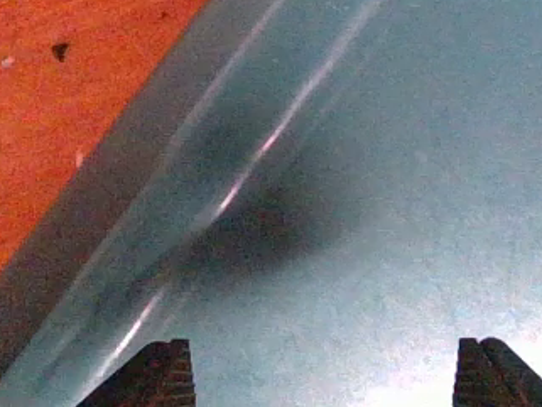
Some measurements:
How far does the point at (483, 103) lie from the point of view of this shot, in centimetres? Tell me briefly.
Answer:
Estimated at 12.4 centimeters.
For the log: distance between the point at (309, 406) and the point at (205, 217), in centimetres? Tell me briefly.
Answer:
It comes to 4.2 centimeters.
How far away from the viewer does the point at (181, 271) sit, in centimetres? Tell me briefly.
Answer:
About 12.3 centimeters from the camera.
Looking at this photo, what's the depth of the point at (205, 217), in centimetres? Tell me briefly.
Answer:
It's 12.2 centimeters away.
